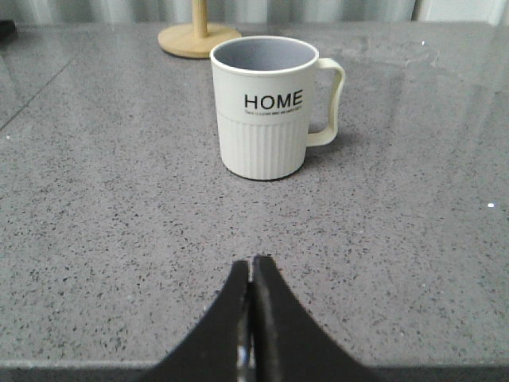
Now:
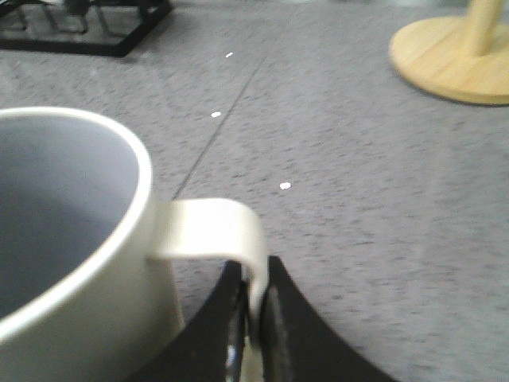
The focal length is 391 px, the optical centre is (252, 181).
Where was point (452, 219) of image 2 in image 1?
[174, 95]
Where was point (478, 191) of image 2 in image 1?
[189, 86]
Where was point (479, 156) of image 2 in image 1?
[194, 76]
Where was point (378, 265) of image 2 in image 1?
[136, 111]
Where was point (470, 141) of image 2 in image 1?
[192, 72]
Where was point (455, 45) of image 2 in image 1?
[192, 35]
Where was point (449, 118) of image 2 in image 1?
[185, 65]
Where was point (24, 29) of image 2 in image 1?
out of view
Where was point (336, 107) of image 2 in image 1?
[126, 65]
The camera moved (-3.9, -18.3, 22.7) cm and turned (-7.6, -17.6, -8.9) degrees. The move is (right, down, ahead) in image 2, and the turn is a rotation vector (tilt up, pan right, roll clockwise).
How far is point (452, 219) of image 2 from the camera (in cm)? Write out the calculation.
In image 1: (174, 95)
Lens distortion: small
Corrected for the turn = (174, 95) rotated by (7.6, 17.6, 8.9) degrees = (313, 37)
Disparity in y = 37 - 219 = -182 px
Pixels from centre = 37 - 181 = -144 px
Depth = (focal length * move down - pixels from centre * move ahead) / disparity = (391 * (-18.3) - (-144) * 22.7) / (-182) = (-7155.3 - (-3268.8)) / (-182) = -3886.5 / (-182) = 21.4 cm
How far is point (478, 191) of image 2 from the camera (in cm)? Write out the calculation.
In image 1: (189, 86)
Lens distortion: small
Corrected for the turn = (189, 86) rotated by (7.6, 17.6, 8.9) degrees = (330, 29)
Disparity in y = 29 - 191 = -162 px
Pixels from centre = 29 - 181 = -152 px
Depth = (focal length * move down - pixels from centre * move ahead) / disparity = (391 * (-18.3) - (-152) * 22.7) / (-162) = (-7155.3 - (-3450.4)) / (-162) = -3704.9 / (-162) = 22.9 cm
